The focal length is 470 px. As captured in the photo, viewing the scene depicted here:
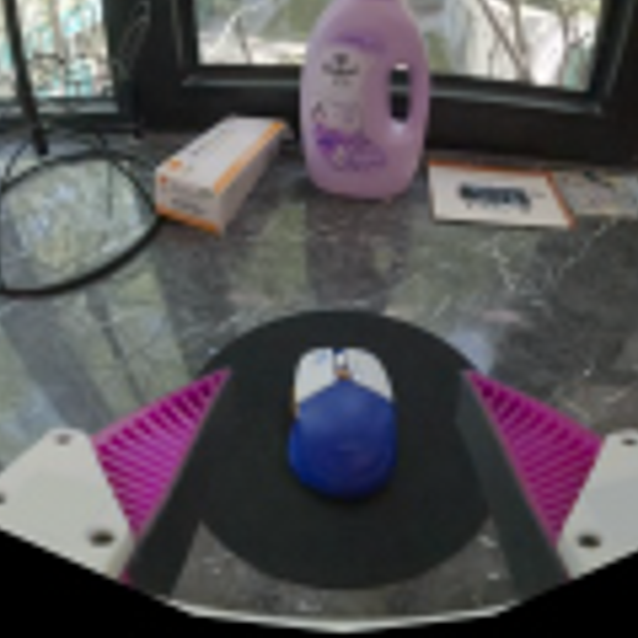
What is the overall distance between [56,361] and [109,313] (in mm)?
66

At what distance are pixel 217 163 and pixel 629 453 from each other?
16.92 inches

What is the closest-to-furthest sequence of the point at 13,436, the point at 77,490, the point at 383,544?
the point at 77,490 < the point at 383,544 < the point at 13,436

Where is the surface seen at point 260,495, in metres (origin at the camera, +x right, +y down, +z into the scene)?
(-0.037, 0.111, 0.275)

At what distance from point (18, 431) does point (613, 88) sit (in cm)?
70.8

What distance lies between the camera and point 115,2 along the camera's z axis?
43.2cm

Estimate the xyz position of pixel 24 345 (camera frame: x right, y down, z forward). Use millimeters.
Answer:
(-249, 38, 342)

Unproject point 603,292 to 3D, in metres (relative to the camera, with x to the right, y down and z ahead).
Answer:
(0.264, -0.012, 0.383)

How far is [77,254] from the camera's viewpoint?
42.1 centimetres

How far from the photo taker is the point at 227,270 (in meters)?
0.41

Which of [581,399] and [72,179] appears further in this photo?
[72,179]

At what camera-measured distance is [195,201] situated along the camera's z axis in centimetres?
42.5

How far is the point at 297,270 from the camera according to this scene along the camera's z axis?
1.354 feet

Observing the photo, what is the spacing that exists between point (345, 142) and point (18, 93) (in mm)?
339

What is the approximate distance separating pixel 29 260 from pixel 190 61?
0.33m

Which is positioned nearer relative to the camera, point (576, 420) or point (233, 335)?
point (576, 420)

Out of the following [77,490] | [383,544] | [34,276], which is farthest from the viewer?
[34,276]

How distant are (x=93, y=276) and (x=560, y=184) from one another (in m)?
0.53

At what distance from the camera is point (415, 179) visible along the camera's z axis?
51.2 cm

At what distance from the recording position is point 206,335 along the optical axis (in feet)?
1.19

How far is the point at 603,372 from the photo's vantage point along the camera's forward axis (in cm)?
32.6

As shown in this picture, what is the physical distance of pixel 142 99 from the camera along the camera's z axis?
53.9 centimetres

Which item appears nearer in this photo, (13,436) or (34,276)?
(13,436)
